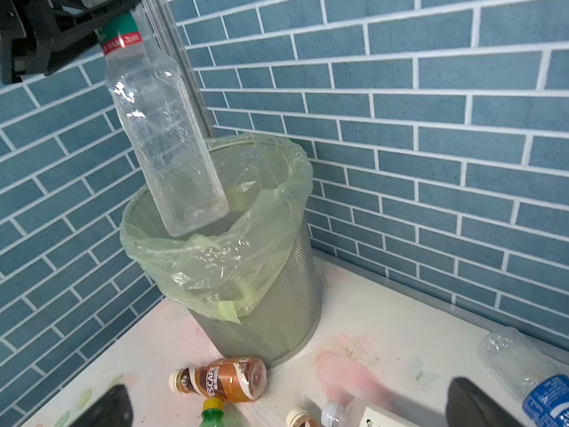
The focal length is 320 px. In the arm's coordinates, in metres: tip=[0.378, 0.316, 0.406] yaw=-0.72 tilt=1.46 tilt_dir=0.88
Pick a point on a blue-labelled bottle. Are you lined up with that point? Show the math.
Blue-labelled bottle: at (561, 408)
Going straight down, the gripper lands: below the picture
Error right in the picture ≈ 0.239 m
Error up in the picture ≈ 0.129 m
Picture right, in the arm's axes = (cos(yaw), sin(yaw)) = (cos(-0.72), sin(-0.72)) = (0.752, -0.659)
Picture up, in the arm's axes = (-sin(yaw), cos(yaw)) = (0.659, 0.752)
Move = error right · picture right + error up · picture up = 0.239 · (0.752, -0.659) + 0.129 · (0.659, 0.752) = (0.265, -0.060) m
Target = tip + move = (0.378, 0.316) + (0.265, -0.060) = (0.643, 0.256) m
Distance to move = √(0.265² + (-0.060)²) = 0.272 m
Lined up (within 0.02 m)? 0.272 ≥ 0.02, so no
